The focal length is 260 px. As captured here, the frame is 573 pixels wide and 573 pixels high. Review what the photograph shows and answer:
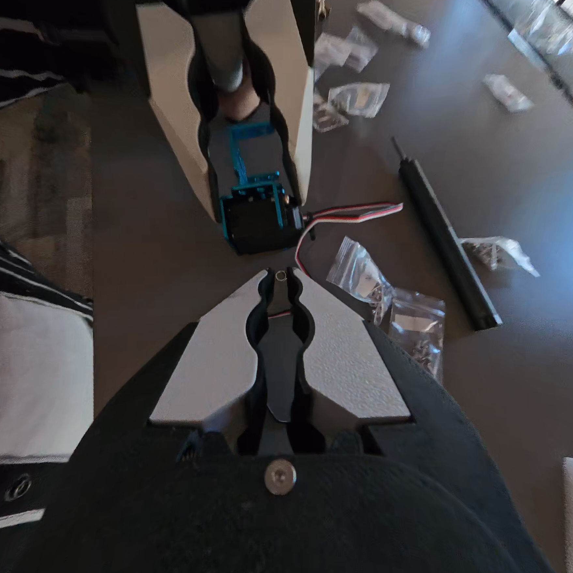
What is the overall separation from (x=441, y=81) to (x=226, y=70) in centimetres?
30.4

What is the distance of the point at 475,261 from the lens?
226mm

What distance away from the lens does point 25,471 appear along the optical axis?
0.163m

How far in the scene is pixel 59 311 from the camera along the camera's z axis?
229 mm

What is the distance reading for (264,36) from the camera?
5.22 inches

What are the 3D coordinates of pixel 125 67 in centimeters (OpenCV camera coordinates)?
(-14.4, -19.5, 23.9)

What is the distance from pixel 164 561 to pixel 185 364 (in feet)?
0.147

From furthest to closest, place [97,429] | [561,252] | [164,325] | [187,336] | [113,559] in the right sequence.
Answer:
1. [561,252]
2. [164,325]
3. [187,336]
4. [97,429]
5. [113,559]

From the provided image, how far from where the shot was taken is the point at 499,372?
0.187m

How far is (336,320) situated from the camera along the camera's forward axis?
96 mm

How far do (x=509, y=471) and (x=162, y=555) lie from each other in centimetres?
21.1

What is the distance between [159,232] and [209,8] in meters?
0.124

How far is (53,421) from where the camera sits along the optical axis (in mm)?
184

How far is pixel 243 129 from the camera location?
5.66 inches

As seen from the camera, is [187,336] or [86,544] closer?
[86,544]

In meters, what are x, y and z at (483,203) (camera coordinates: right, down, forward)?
(0.189, -0.079, 0.257)

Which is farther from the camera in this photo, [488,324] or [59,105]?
[59,105]

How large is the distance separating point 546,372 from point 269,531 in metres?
0.248

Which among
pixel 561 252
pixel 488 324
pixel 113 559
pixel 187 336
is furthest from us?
pixel 561 252

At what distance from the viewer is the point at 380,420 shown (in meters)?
0.063

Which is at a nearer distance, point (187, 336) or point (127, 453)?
point (127, 453)

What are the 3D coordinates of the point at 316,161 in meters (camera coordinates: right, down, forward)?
(0.026, -0.111, 0.237)

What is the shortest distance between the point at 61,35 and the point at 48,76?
4.6cm
